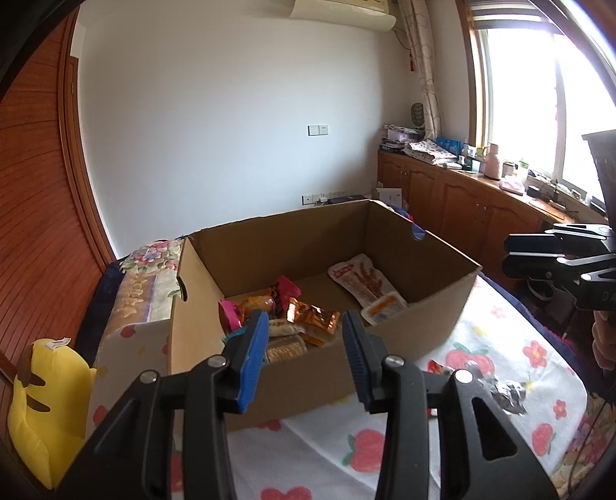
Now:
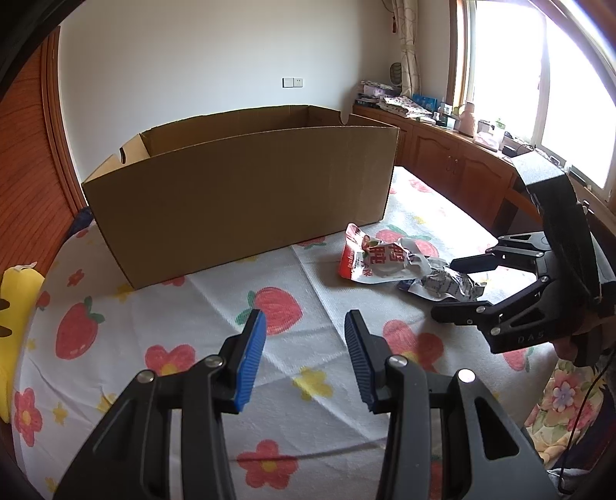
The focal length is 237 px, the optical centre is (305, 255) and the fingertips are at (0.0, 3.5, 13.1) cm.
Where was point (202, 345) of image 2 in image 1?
[315, 486]
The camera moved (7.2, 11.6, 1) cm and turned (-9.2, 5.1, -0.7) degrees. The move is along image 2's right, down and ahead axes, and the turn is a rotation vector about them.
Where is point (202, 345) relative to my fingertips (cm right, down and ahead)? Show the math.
In image 1: (315, 486)
Lens distortion: too large to triangulate
Estimated depth ≈ 16.0 cm
Right of the camera ≈ -7.9 cm
Down from the camera ≈ 6.9 cm
From the fingertips = (right, down, depth) - fingertips = (-7.9, 6.9, 16.0) - (0.0, 3.5, 13.1) = (-7.9, 3.4, 2.9) cm
Between the fingers? no
